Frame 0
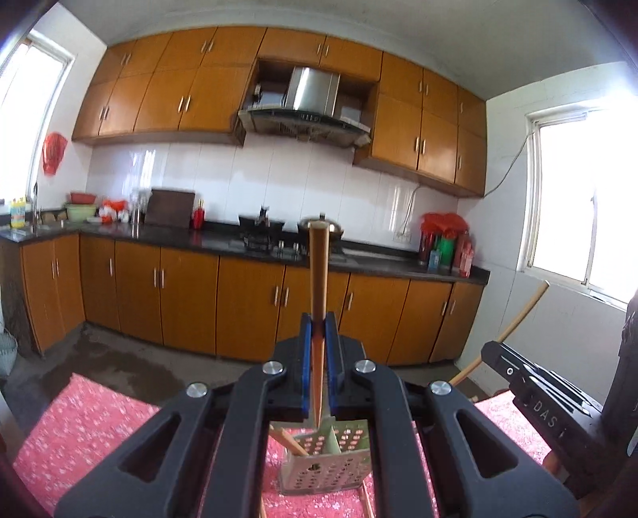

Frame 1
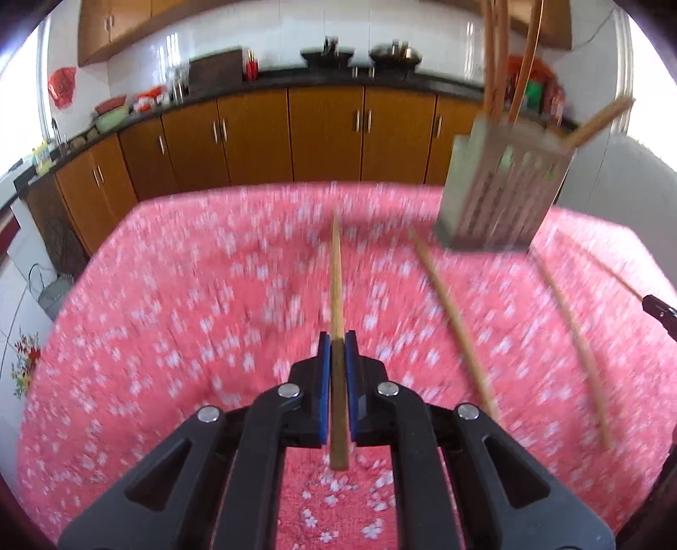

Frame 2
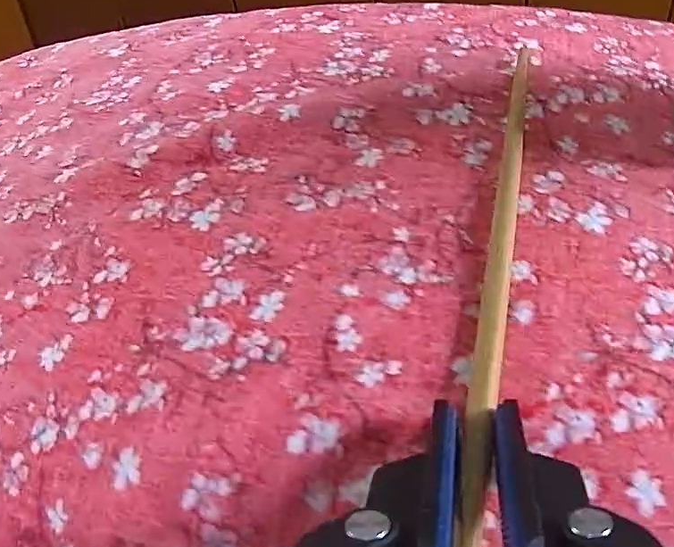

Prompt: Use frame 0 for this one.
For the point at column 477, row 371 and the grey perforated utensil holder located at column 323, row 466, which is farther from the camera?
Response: The point at column 477, row 371

